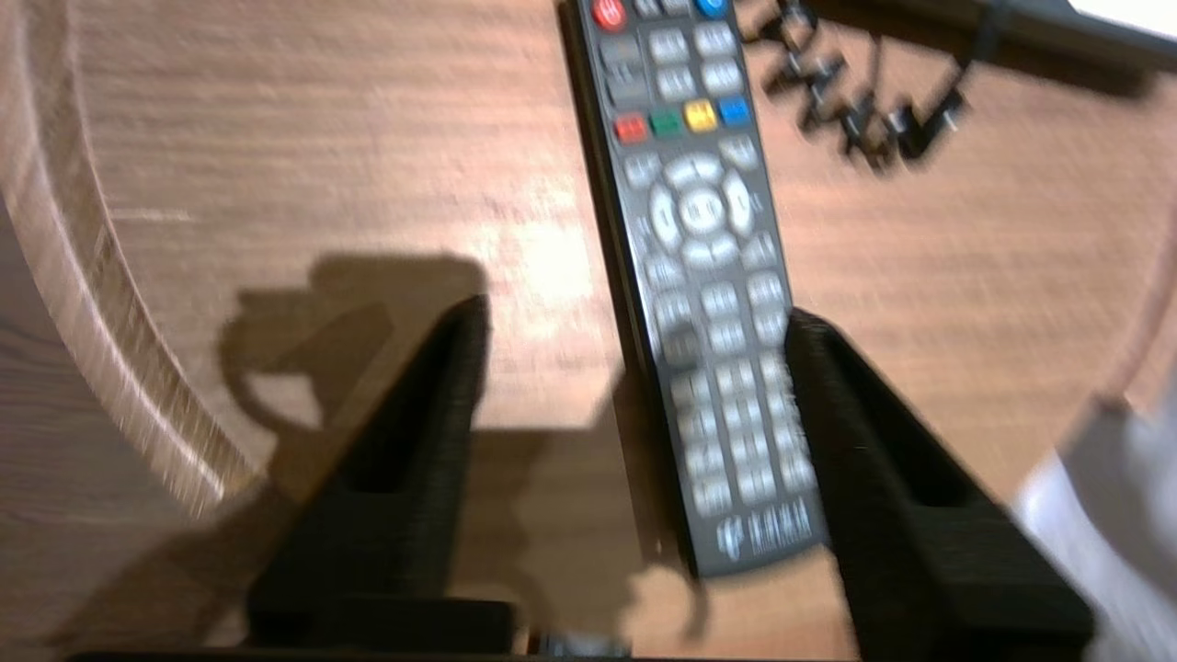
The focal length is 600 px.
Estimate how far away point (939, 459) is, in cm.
8.1
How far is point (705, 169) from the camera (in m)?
0.18
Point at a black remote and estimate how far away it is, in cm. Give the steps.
Pixel: (708, 268)
Edge pixels: (623, 292), (783, 260)
Size in pixels = sqrt((783 - 623)^2 + (292 - 260)^2) = 163 px
Physical size: about 5.0 cm
Distance from the camera = focal length * physical size / size in pixels = 600 * 5.0 / 163 = 18.4 cm
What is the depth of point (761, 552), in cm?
18.5
